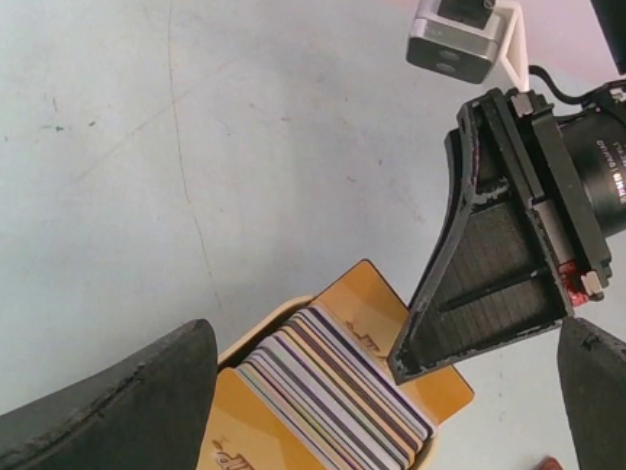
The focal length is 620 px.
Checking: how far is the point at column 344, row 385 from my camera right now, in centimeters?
Approx. 28.6 cm
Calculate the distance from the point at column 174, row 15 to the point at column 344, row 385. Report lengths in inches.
Approx. 12.0 in
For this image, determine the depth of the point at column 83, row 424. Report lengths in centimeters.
Approx. 9.0 cm
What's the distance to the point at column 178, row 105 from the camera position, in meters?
Approx. 0.412 m
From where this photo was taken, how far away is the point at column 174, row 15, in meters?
Approx. 0.460 m
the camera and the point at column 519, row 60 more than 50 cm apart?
No
